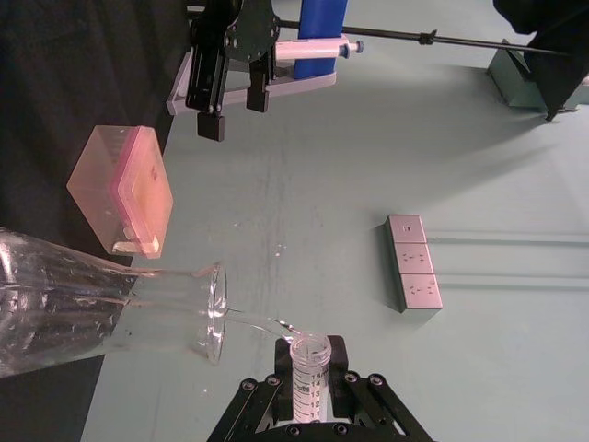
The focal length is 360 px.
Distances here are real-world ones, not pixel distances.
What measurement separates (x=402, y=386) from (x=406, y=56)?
122.5 cm

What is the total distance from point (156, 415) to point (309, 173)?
0.68 m

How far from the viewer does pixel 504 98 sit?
4.327ft

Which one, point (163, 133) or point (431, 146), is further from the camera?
point (431, 146)

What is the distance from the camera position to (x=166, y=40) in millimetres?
532

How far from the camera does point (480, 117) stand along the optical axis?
48.88 inches

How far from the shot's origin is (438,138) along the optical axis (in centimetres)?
116.0

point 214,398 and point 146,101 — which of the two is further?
point 214,398

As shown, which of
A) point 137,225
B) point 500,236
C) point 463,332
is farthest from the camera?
point 500,236

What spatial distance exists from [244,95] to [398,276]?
53.2 cm

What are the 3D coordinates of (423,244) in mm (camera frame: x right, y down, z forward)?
(320, 55, 888)

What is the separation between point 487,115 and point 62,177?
4.366ft

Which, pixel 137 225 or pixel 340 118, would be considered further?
pixel 340 118

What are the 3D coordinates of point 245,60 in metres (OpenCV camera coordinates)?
(-0.034, -0.113, 0.252)

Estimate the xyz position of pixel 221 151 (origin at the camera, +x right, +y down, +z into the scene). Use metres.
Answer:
(-0.206, -0.201, 1.036)

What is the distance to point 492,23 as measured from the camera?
168.1cm

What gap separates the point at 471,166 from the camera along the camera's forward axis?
1.10m

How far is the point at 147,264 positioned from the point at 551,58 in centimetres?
137.7

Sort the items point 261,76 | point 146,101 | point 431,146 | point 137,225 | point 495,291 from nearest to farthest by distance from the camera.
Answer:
point 261,76
point 137,225
point 146,101
point 495,291
point 431,146

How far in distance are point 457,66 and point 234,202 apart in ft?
3.55

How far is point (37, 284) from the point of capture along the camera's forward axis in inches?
5.76

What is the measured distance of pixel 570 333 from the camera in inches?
32.25

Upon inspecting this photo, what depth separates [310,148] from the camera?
1.08 meters
